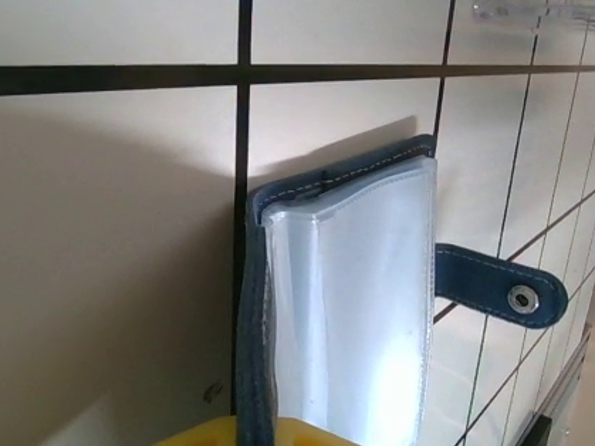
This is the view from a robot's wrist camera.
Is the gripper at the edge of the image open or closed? The yellow tips are only partly visible at the bottom edge, so it cannot be determined with certainty whether the gripper is open or closed.
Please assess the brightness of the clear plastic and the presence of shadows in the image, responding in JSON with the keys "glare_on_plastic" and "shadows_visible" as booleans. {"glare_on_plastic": true, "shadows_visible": true}
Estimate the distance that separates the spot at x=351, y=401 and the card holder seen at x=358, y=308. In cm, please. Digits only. 2.6
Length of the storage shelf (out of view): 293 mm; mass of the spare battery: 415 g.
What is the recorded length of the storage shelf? 293 mm
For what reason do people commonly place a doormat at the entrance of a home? A doormat allows people to wipe dirt and moisture from their shoes before entering.
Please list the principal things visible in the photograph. Blue-edged holder with clear sleeves, strap with metal snap, white surface with dark lines, yellow gripper tips
